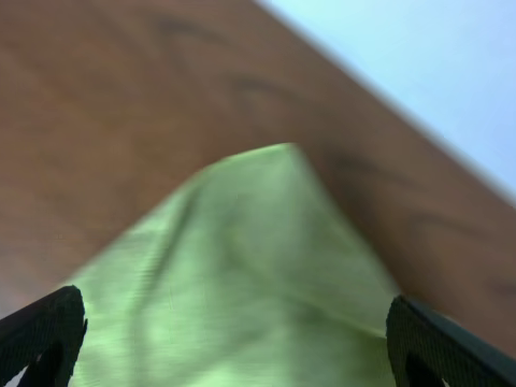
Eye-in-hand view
<question>how far forward must the claw go to be level with the cloth near (239, 291)
(Unit: inches)</question>
<answer>Measured along the approach axis, the fingertips are short of the cloth near (239, 291) by 5.2 inches.</answer>
<question>Could you work out how far sideways the hand has to go to line up with the cloth near (239, 291)? (Unit: inches)</question>
<answer>Lining my fingers up with the cloth near (239, 291) takes a sideways move of 0.1 inches to the right.</answer>
